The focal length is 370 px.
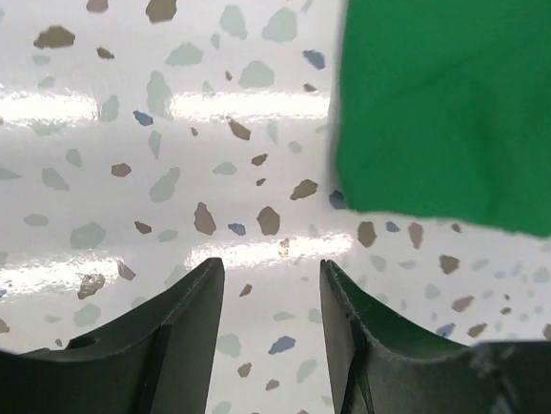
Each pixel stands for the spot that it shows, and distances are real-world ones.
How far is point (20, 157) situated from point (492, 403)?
9.14 inches

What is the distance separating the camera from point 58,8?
192mm

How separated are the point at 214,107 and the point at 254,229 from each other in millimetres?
78

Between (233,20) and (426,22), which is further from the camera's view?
(426,22)

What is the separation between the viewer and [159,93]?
0.691 feet

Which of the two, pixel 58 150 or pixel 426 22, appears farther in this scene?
pixel 426 22

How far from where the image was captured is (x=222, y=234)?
0.234 m

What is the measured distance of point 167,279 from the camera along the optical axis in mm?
230

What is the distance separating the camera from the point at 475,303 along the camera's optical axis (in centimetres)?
29.4

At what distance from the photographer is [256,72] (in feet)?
0.726

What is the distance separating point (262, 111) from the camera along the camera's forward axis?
0.742 feet

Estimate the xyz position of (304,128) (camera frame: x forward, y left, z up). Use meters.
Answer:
(0.234, -0.018, 0.050)

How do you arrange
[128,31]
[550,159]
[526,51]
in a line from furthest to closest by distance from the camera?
1. [550,159]
2. [526,51]
3. [128,31]

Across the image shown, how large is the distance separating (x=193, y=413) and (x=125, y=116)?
0.534 ft

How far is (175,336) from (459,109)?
249mm

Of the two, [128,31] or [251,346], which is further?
[251,346]

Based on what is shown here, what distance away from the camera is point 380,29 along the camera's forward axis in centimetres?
23.1

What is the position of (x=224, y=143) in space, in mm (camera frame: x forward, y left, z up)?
(224, 30, 38)

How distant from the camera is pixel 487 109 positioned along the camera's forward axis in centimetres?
26.0

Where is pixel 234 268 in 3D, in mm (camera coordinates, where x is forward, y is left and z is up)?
(239, 26, -39)

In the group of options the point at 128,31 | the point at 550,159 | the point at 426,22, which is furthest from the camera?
the point at 550,159

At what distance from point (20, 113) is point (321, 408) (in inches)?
10.69

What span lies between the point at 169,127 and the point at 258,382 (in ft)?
0.591
